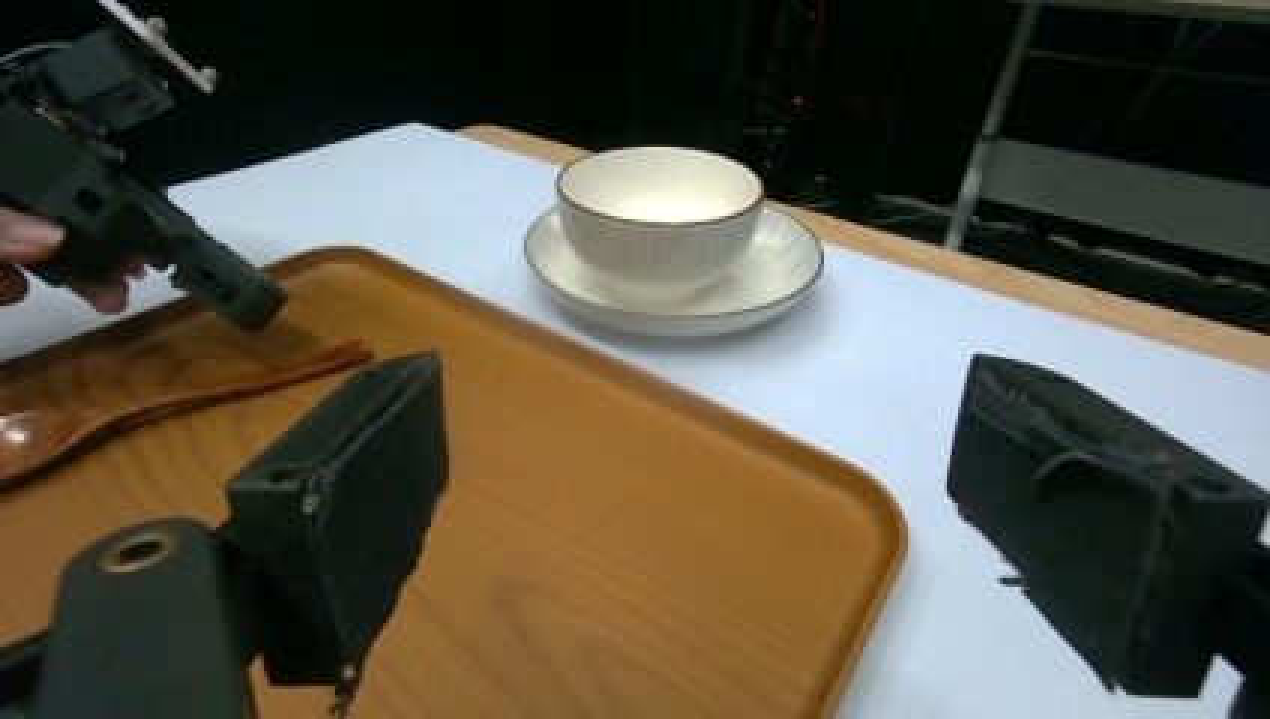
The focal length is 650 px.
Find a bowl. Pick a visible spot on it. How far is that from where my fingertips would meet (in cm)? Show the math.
Where the fingertips would meet: pixel (684, 409), depth ≈ 11.2 cm
Bowl: pixel (660, 205), depth ≈ 40.6 cm
Ahead = object depth - fingertip depth = 40.6 - 11.2 = 29.4 cm
Right of the fingertips ≈ 0.9 cm
Down from the fingertips ≈ -10.6 cm
Total distance = √(ahead² + right² + down²) = √(29.4² + 0.9² + (-10.6)²) = 31.3 cm
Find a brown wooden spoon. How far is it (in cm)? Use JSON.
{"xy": [46, 435], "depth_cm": 27.1}
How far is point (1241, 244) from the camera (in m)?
1.351
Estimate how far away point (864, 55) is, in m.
1.752
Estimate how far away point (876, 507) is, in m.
0.255
